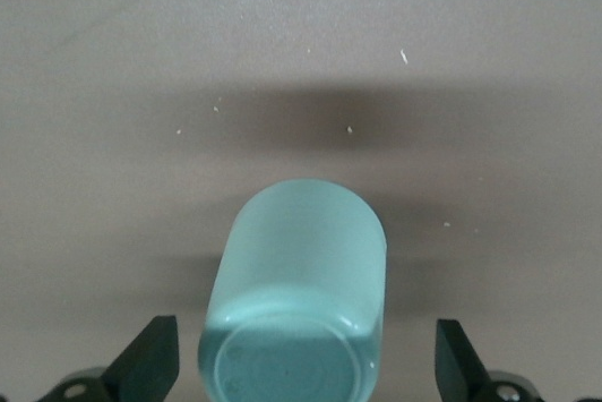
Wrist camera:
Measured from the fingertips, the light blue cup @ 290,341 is 39 mm away.
